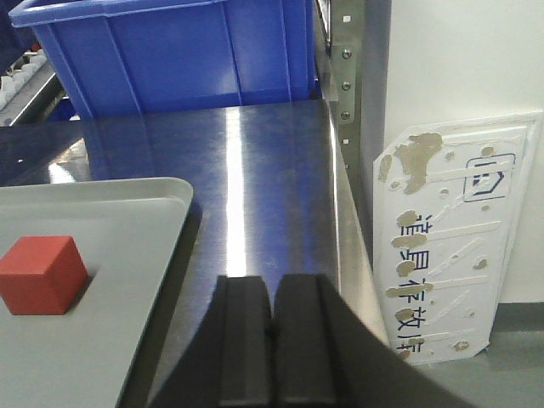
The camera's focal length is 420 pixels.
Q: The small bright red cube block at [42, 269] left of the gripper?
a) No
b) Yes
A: b)
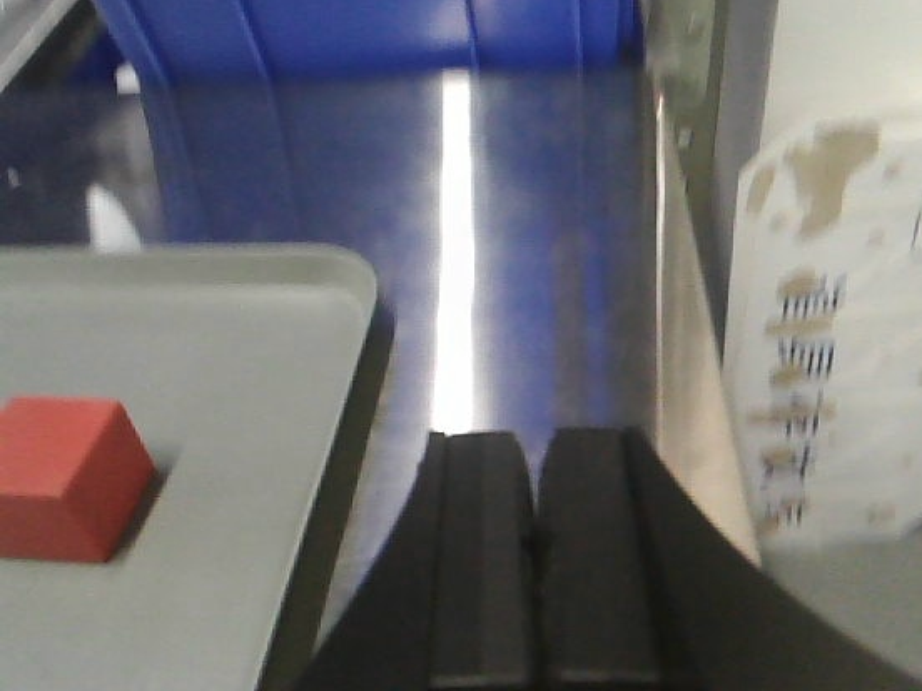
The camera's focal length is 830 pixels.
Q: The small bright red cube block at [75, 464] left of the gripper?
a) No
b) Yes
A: b)
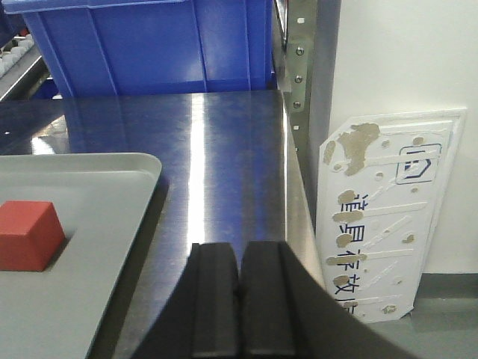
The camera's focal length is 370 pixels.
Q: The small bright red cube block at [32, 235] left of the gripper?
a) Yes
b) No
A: a)
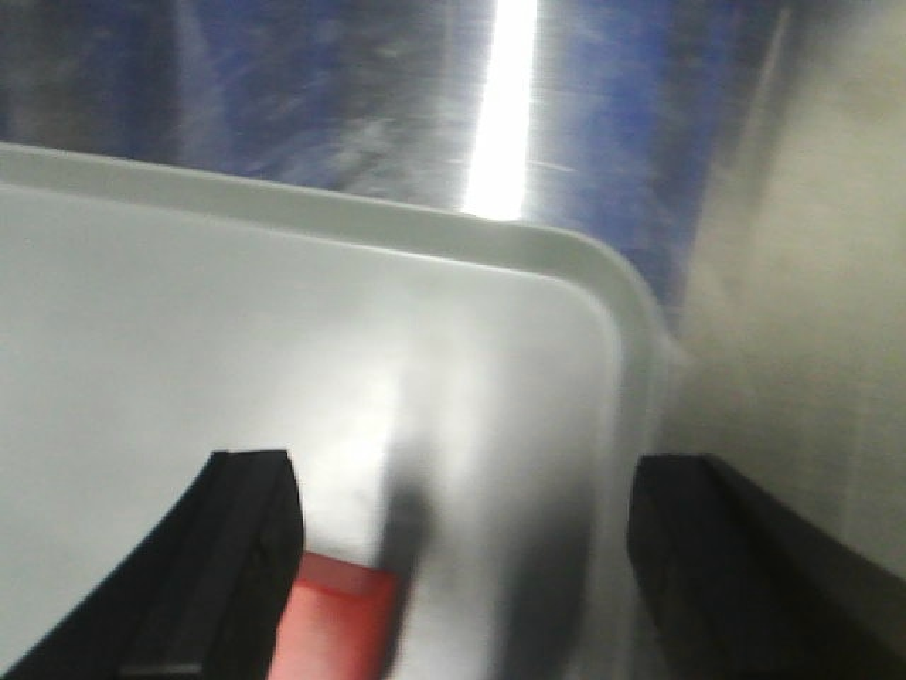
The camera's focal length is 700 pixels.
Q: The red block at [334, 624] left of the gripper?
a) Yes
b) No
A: a)
